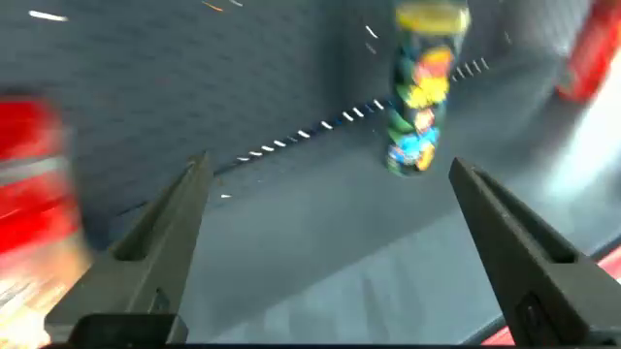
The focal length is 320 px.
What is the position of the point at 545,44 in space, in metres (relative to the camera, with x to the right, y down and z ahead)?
(0.385, -0.224, 0.521)

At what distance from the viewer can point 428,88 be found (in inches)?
12.52

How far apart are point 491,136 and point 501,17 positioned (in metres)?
0.164

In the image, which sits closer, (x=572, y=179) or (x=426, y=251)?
(x=426, y=251)

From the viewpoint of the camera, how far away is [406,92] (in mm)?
328

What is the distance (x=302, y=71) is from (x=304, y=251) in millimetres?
197

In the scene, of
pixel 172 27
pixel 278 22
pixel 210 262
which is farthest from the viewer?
pixel 210 262

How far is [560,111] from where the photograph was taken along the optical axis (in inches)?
19.70

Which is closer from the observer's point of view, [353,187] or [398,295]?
[398,295]

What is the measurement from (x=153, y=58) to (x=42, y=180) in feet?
0.443

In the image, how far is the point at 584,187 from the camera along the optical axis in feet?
1.254

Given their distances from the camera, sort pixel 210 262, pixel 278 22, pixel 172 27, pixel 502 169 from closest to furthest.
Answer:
pixel 172 27 → pixel 278 22 → pixel 210 262 → pixel 502 169

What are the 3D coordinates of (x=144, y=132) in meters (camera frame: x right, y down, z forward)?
(-0.156, -0.045, 0.299)

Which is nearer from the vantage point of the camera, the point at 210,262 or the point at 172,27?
the point at 172,27

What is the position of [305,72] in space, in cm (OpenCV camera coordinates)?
(-0.6, -11.8, 34.8)

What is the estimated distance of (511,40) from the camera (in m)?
0.480

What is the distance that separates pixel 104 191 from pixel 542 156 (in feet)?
1.731

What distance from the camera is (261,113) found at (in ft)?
1.149

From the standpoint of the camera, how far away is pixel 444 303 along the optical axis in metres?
0.299

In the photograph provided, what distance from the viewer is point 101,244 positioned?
0.339 m

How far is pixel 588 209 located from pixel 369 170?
0.250 meters

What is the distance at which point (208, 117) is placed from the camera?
0.322 m

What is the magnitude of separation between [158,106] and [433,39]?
0.837 feet
